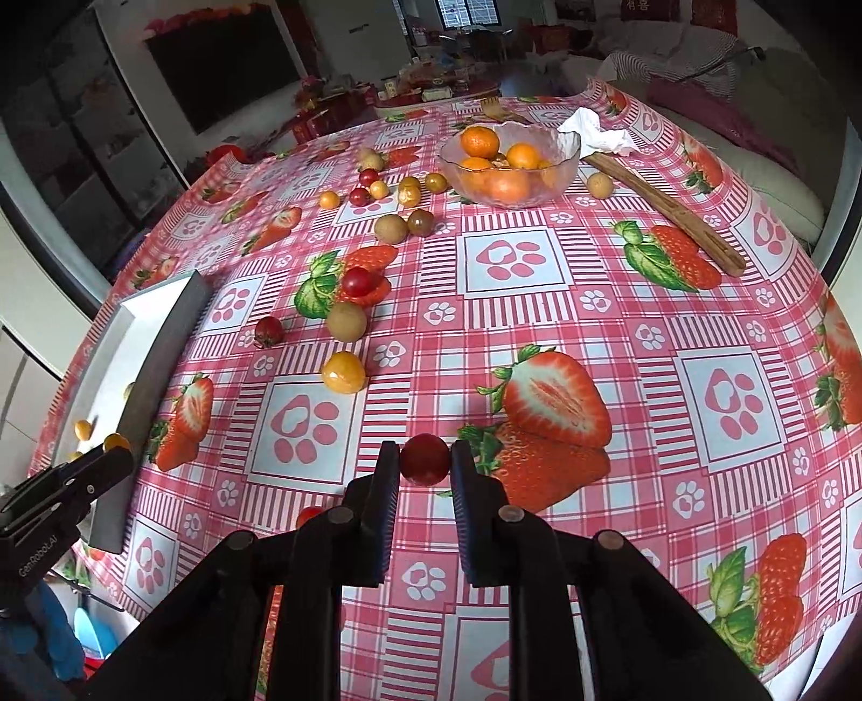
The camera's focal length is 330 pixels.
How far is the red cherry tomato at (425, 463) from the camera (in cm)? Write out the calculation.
Actual size ≈ 2.0 cm
Opposite edges: (425, 433), (425, 486)
Size in pixels = 486 − 433 = 53 px
Depth = focal length × actual size / size in pixels = 330 × 2.0 / 53 = 12.5 cm
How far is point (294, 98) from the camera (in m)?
2.48
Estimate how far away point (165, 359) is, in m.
0.24
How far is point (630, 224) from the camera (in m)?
0.21
